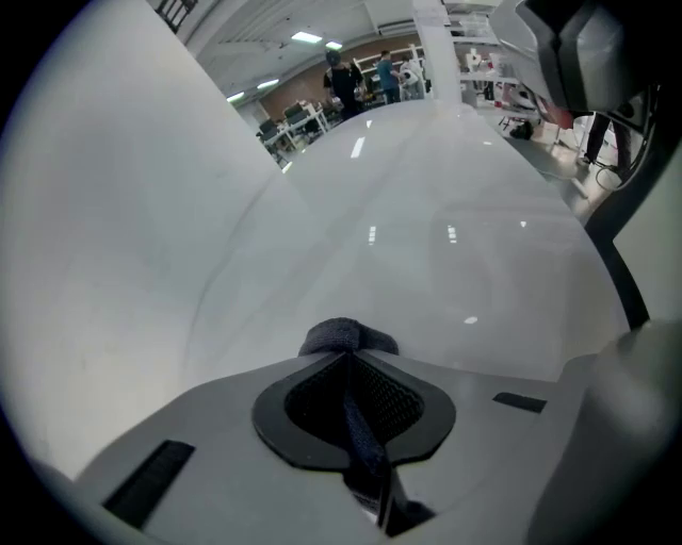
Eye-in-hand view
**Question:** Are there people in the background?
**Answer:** Yes, there are people standing in the background.

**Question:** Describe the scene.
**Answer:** A fisheye view looks across a glossy white surface, with a pale grey gripper with black parts in the foreground. In the background is a workspace with people standing, desks, shelves and ceiling lights.

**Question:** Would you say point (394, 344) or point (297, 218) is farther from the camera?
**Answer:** Point (297, 218)

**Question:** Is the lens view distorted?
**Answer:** Yes, it has strong fisheye distortion with dark rounded corners.

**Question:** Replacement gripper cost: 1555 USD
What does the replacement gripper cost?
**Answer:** The replacement gripper costs 1555 USD.

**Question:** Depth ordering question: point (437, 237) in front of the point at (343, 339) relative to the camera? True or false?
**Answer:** False

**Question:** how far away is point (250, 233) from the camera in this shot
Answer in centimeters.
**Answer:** 27.0 cm

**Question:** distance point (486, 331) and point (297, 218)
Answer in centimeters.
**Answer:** 25.0 cm

